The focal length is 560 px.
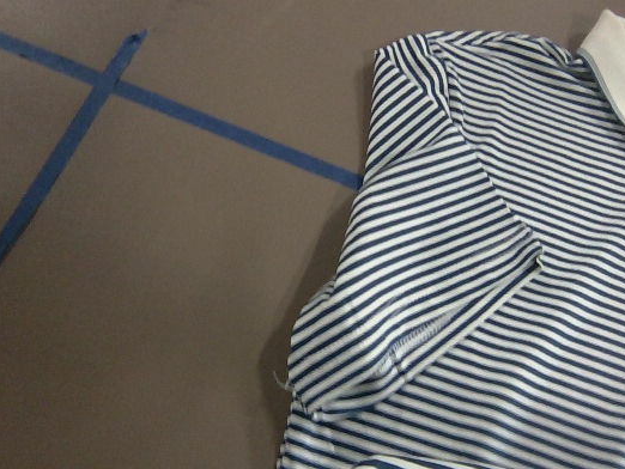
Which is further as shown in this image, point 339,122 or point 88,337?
point 339,122

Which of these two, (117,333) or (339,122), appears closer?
(117,333)

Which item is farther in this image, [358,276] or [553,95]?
[553,95]

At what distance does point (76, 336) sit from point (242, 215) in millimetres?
101

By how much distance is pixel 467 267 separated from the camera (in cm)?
29.7

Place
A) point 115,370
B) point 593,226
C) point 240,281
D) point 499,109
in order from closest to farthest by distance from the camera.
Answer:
point 115,370
point 240,281
point 593,226
point 499,109

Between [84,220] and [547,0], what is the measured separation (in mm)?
348

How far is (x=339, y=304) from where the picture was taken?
0.890 feet

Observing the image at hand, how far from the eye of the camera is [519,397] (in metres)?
0.280

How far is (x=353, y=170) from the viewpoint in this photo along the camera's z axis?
12.71 inches

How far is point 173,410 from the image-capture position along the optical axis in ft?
0.862

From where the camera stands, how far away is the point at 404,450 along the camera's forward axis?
26.8 centimetres

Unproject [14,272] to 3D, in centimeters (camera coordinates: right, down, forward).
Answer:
(-14.5, 1.8, 27.5)

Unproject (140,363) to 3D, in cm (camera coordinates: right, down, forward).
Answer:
(-8.2, 6.1, 26.8)

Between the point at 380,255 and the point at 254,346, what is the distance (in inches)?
3.07

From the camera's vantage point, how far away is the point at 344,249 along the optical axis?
288 millimetres

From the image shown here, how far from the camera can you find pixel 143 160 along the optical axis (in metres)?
0.305

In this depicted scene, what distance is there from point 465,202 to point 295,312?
0.110 metres

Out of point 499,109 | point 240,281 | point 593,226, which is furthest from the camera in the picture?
point 499,109

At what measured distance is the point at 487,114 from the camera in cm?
34.7

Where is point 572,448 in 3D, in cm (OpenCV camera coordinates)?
(13.0, 10.7, 27.7)

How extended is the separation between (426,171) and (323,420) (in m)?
0.143
